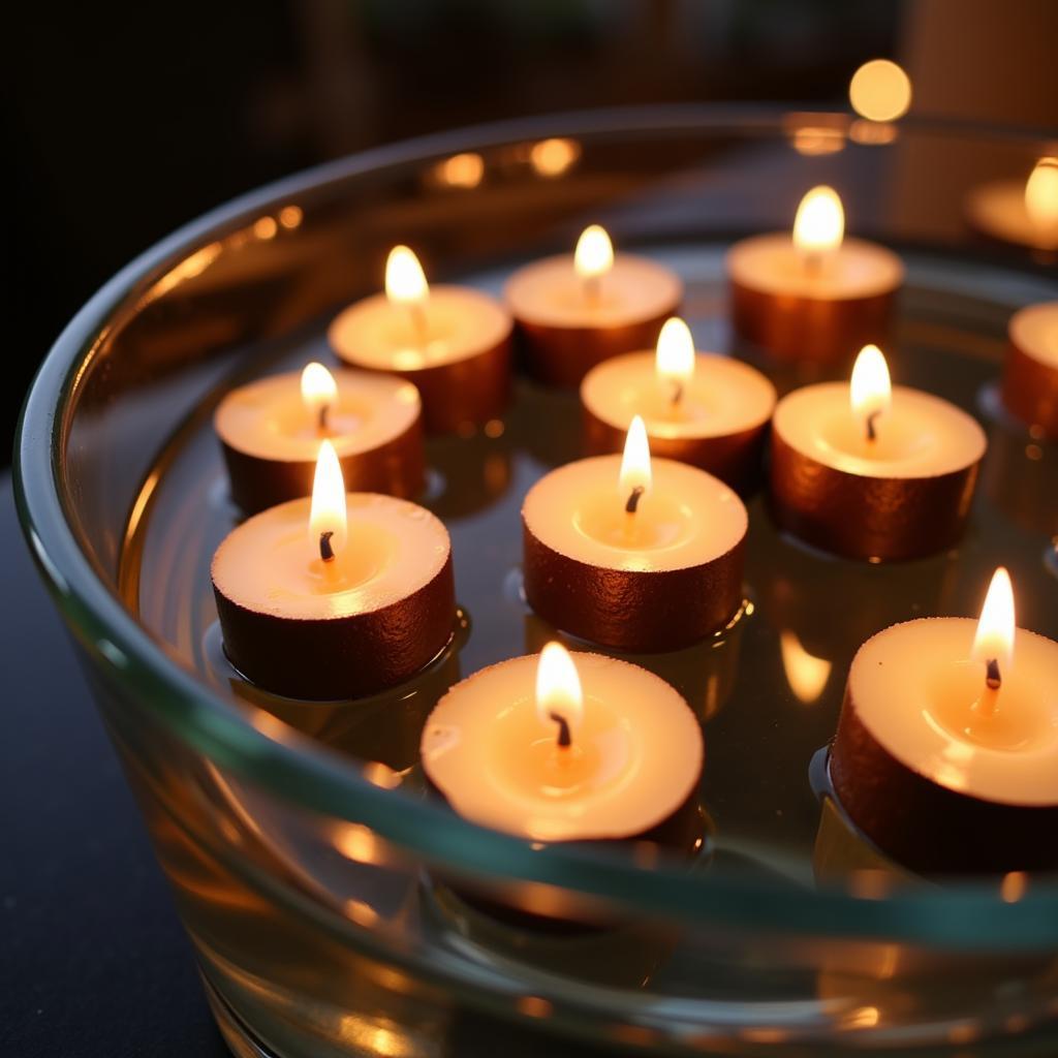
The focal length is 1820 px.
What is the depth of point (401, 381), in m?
0.357
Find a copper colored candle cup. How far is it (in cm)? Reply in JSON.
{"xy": [868, 507], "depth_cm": 32.3}
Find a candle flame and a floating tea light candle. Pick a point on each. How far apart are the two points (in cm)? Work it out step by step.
Candle flame: at (328, 500), depth ≈ 30.2 cm
Floating tea light candle: at (568, 751), depth ≈ 26.6 cm
Difference in the image plane ≈ 5.4 cm
Depth difference = 30.2 - 26.6 = 3.6 cm
Straight-line distance = sqrt(difference in the image plane^2 + depth difference^2) = sqrt(5.4^2 + 3.6^2) = 6.5 cm
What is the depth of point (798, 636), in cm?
31.5
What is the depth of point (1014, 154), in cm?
41.4
